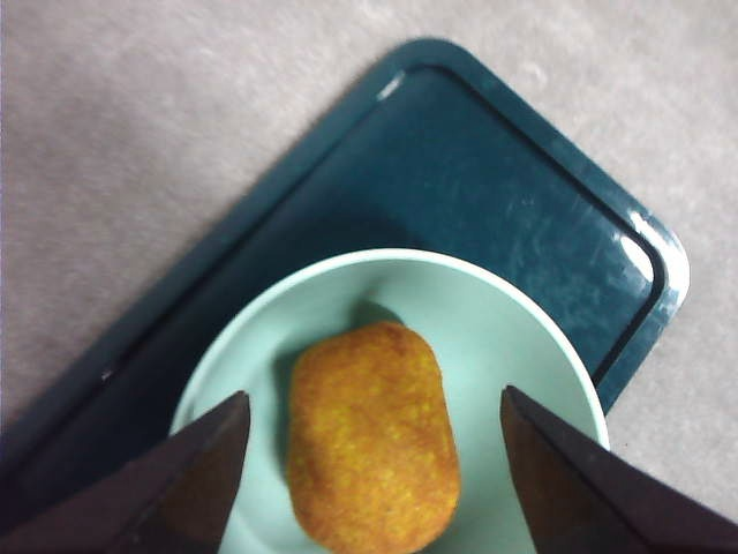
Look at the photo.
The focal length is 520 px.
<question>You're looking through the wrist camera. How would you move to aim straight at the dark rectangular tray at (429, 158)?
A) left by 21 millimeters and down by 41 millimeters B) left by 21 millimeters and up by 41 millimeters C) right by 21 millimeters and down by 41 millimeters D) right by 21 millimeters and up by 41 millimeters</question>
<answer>D</answer>
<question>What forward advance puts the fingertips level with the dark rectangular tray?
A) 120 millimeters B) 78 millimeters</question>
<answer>A</answer>
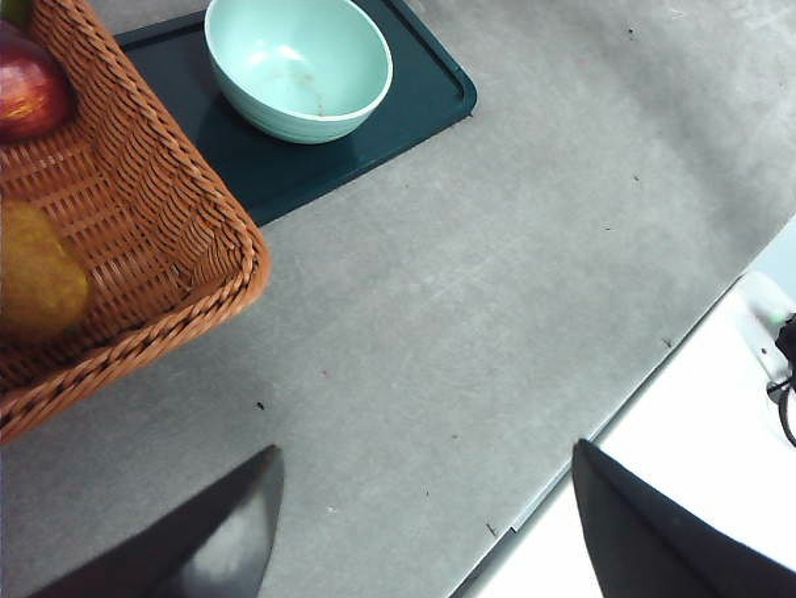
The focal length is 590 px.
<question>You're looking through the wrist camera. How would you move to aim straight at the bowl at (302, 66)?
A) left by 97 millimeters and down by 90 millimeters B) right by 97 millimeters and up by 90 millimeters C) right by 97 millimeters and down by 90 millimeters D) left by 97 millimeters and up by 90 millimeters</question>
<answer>D</answer>
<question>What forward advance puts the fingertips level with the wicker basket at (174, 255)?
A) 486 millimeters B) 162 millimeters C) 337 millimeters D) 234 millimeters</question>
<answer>D</answer>
